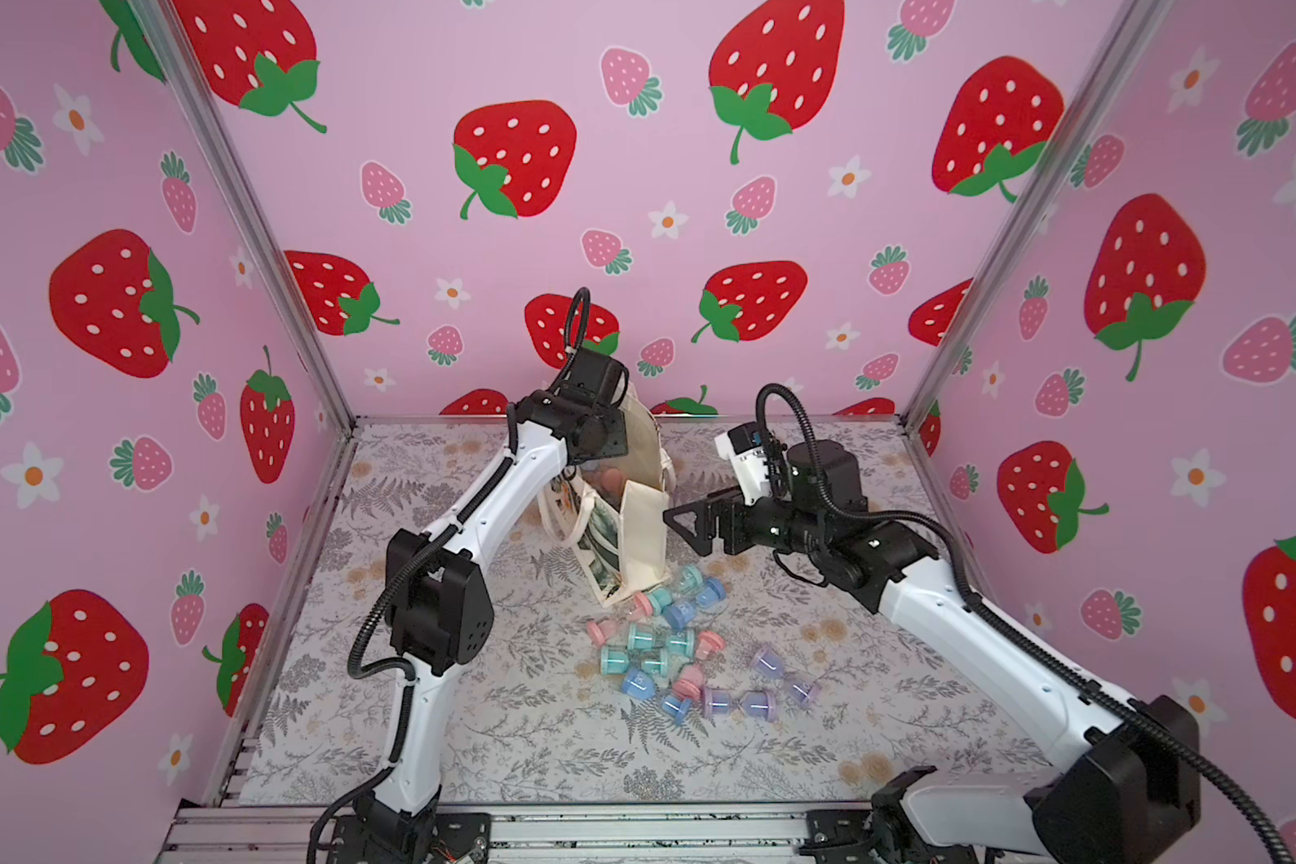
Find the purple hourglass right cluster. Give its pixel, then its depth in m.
(768, 662), 0.882 m
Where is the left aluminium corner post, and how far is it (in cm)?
(208, 116), 79.9 cm
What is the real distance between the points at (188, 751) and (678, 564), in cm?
75.6
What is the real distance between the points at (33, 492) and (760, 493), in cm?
75.4
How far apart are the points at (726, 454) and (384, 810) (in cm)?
54.7
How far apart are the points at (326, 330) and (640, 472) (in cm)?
64.3
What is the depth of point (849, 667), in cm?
90.9
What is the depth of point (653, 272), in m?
1.021
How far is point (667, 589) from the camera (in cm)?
97.1
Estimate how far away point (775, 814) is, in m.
0.790
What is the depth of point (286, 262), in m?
0.993
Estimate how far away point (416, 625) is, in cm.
57.5
